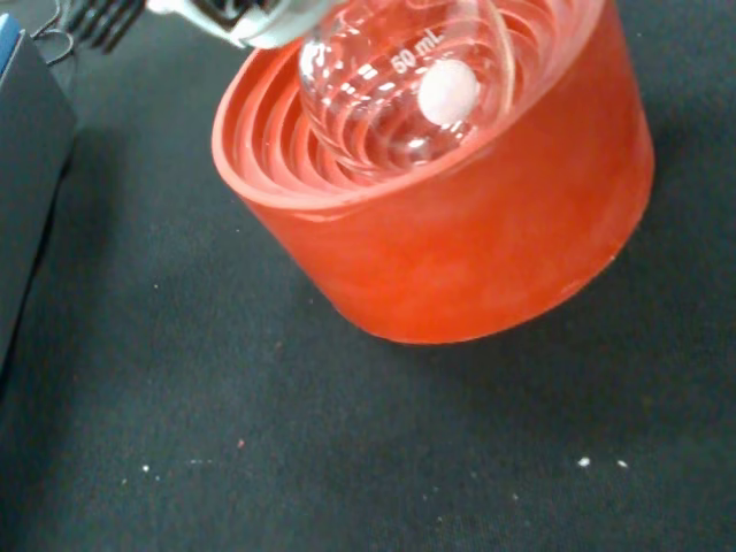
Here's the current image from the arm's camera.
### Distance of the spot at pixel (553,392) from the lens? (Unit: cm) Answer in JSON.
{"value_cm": 14.4}

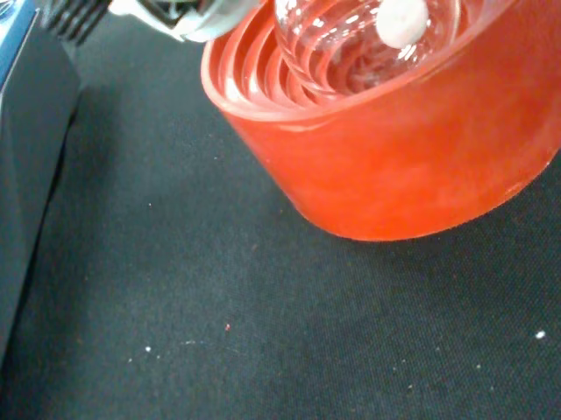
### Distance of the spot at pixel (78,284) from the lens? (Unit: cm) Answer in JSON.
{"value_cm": 20.6}

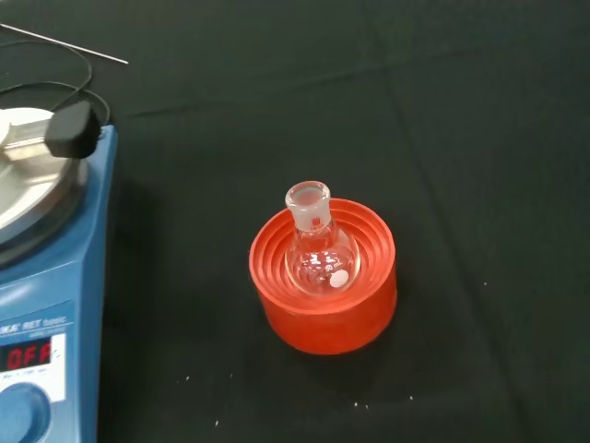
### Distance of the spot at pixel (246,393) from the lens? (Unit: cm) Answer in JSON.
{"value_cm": 35.7}

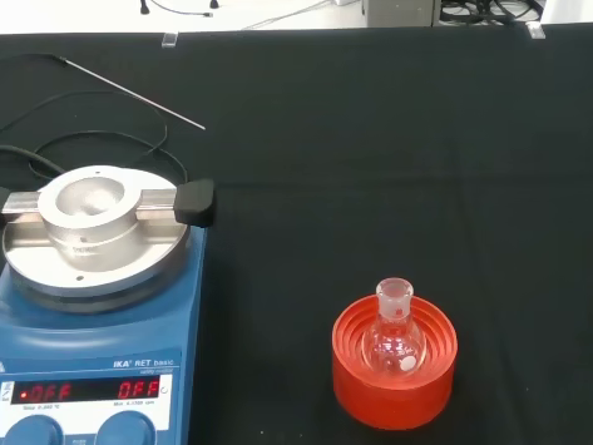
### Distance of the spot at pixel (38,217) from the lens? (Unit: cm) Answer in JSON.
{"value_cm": 59.9}

